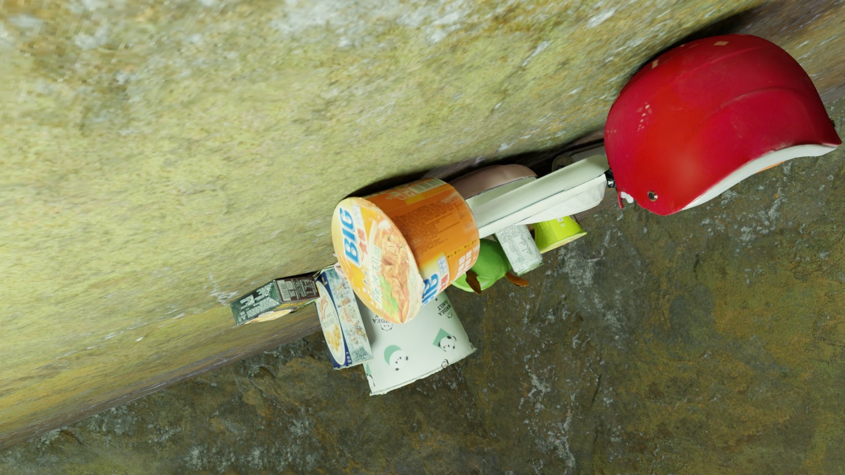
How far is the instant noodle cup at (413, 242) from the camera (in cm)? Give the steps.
Edge pixels: (333, 249), (479, 249)
Actual span ≈ 16.4 cm
Span in the image = 479 - 333 = 146 px
Focal length ≈ 610 px
Depth = focal length * actual span / span in the image = 610 * 16.4 / 146 = 68.5 cm
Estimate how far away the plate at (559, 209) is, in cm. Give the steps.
Edge pixels: (519, 224), (605, 182)
Actual span ≈ 16.3 cm
Span in the image = sqrt((605 - 519)^2 + (224 - 182)^2) = 96 px
Depth = focal length * actual span / span in the image = 610 * 16.3 / 96 = 103.6 cm
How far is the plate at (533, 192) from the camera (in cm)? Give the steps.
Edge pixels: (476, 223), (609, 167)
Actual span ≈ 20.3 cm
Span in the image = sqrt((609 - 476)^2 + (223 - 167)^2) = 144 px
Depth = focal length * actual span / span in the image = 610 * 20.3 / 144 = 86.0 cm
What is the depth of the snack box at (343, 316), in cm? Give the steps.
Edge pixels: (325, 267), (354, 365)
Actual span ≈ 19.4 cm
Span in the image = sqrt((354 - 325)^2 + (365 - 267)^2) = 102 px
Depth = focal length * actual span / span in the image = 610 * 19.4 / 102 = 116.0 cm
